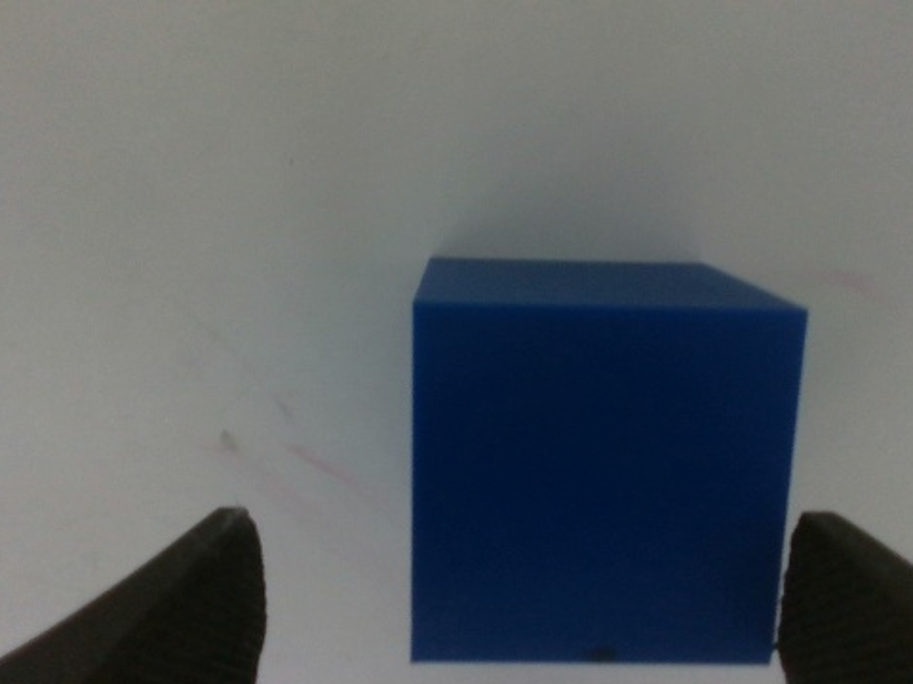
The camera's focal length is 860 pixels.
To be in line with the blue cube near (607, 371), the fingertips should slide 0.011 meters to the right.
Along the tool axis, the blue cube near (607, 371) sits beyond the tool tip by 0.010 meters.
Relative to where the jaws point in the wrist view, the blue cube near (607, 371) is 0.025 meters up.
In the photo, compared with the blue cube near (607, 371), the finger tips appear lower.
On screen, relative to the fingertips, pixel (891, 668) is lower.
